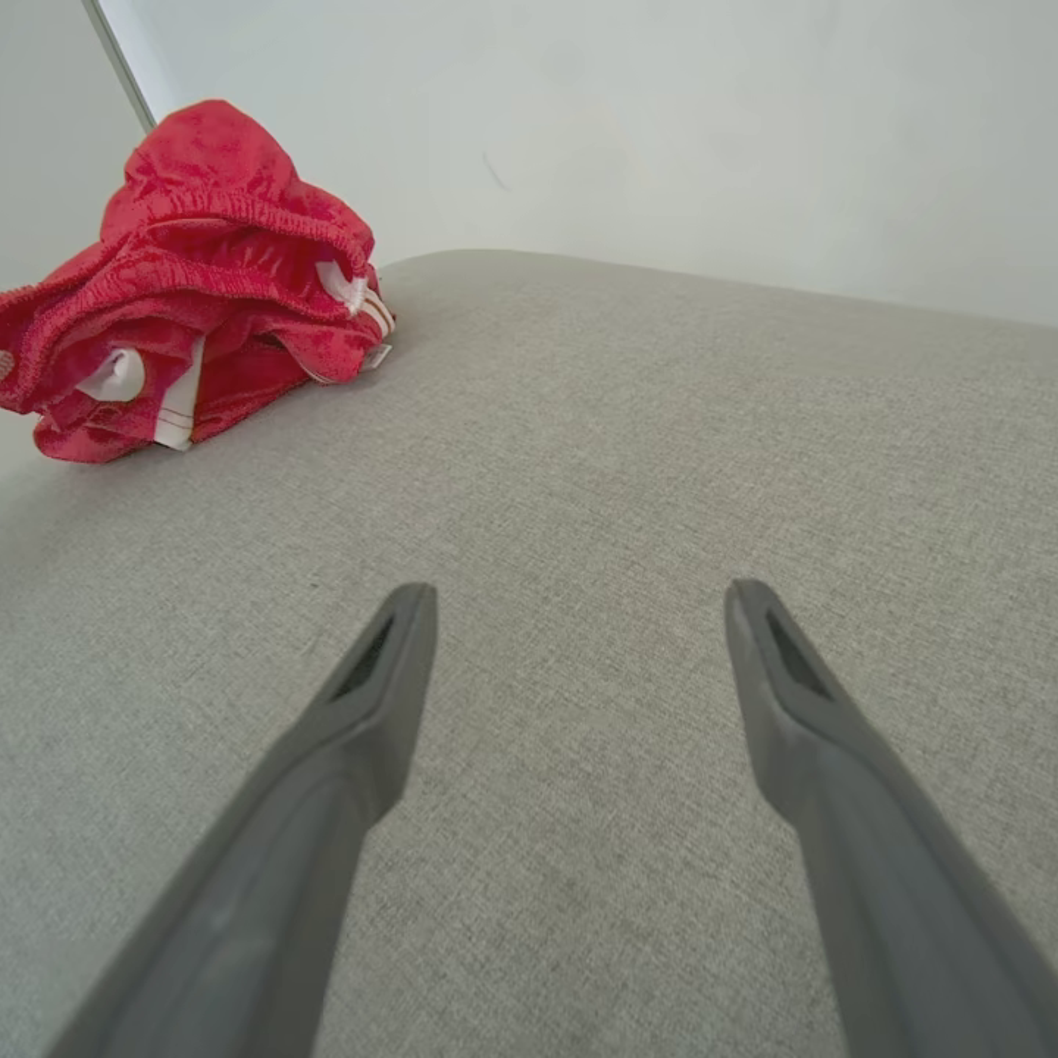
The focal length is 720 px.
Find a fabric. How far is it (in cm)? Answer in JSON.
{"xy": [216, 306], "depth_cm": 31.2}
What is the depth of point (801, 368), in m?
0.301
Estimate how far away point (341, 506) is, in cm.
27.7
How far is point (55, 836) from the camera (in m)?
0.208
